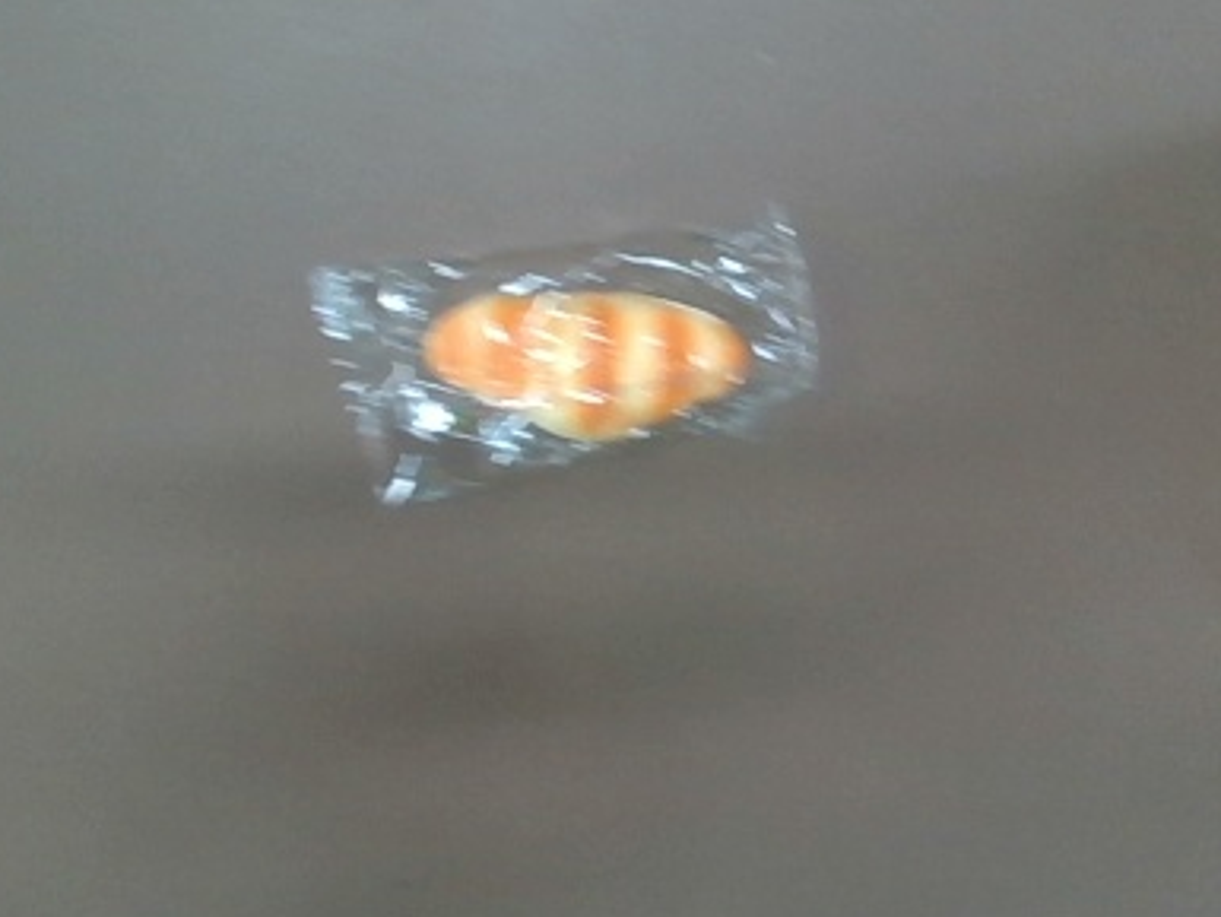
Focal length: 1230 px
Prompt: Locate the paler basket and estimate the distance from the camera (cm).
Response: No paler basket in this image.

Prompt: Does this frame include the wrapped bread roll?
Response: Yes.

